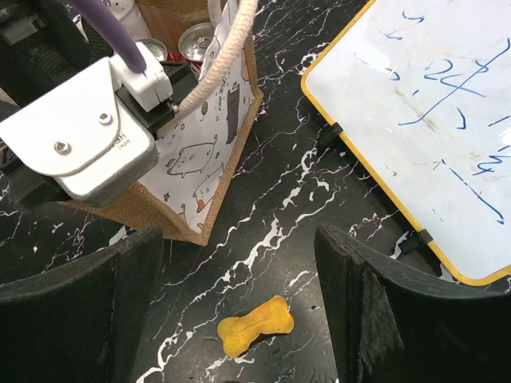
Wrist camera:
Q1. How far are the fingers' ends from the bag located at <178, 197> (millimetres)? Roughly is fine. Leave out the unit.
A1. 152

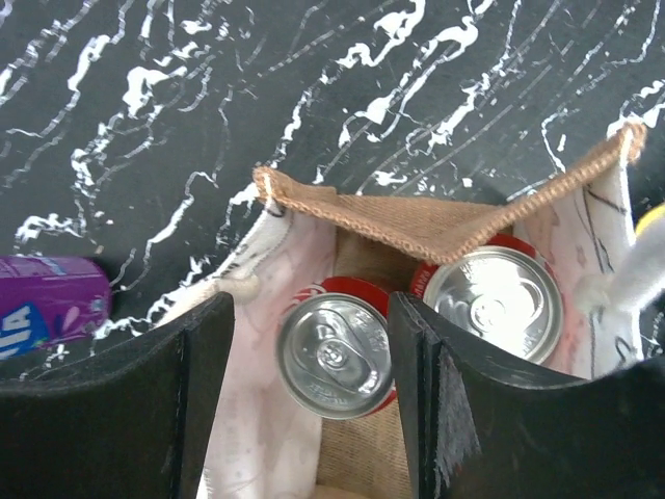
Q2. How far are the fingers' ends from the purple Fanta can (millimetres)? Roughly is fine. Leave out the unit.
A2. 212

